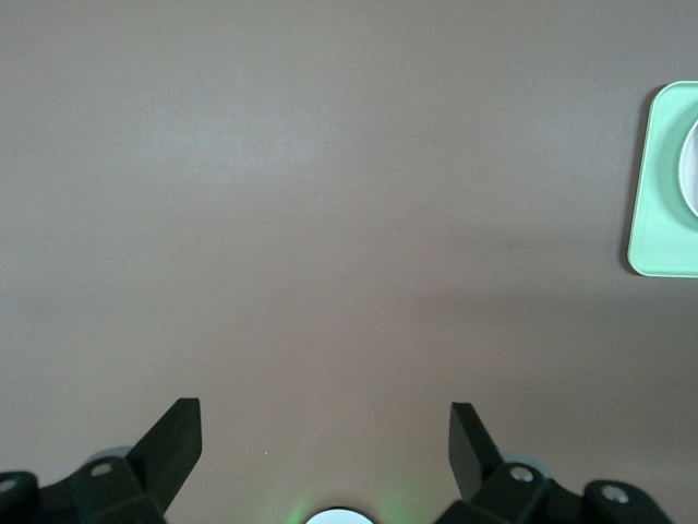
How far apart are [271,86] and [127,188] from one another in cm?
26.7

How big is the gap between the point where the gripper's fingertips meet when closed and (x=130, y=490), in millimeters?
81

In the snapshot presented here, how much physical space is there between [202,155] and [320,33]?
9.51 inches

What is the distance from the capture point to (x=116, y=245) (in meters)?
0.655

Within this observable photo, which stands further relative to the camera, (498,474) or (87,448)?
(87,448)

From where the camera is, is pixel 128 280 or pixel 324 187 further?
pixel 128 280

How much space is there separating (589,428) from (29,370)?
92.5 cm

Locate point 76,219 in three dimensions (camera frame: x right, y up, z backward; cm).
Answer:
(-42.8, 7.3, -65.1)

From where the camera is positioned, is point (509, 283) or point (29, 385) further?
point (29, 385)

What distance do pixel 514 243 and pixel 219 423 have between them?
1.812 ft

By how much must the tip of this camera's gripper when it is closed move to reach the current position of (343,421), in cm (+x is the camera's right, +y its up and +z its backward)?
(-0.5, -19.1, -52.6)

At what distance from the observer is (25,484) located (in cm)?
9.7

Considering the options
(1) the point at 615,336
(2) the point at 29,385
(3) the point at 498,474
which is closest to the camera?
(3) the point at 498,474

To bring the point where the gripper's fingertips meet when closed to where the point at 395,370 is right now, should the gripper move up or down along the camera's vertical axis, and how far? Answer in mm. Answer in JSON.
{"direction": "down", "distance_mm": 102}

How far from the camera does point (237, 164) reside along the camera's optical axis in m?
0.622

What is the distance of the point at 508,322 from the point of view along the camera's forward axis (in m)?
0.645

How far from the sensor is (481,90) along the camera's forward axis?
58.5 cm

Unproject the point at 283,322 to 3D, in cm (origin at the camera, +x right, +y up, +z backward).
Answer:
(-10.9, -8.8, -66.4)

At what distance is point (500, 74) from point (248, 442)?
689 millimetres

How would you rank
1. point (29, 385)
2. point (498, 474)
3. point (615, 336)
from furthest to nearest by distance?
point (29, 385) > point (615, 336) > point (498, 474)

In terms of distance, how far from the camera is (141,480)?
0.368 feet

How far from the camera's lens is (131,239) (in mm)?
652

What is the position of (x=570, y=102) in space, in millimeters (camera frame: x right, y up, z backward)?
(303, 228, -582)

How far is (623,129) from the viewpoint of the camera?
23.02 inches

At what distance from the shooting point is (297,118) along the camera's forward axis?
606 millimetres

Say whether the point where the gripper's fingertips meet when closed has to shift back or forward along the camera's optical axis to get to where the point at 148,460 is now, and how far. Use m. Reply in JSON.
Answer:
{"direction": "back", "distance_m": 0.049}

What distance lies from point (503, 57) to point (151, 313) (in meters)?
0.649
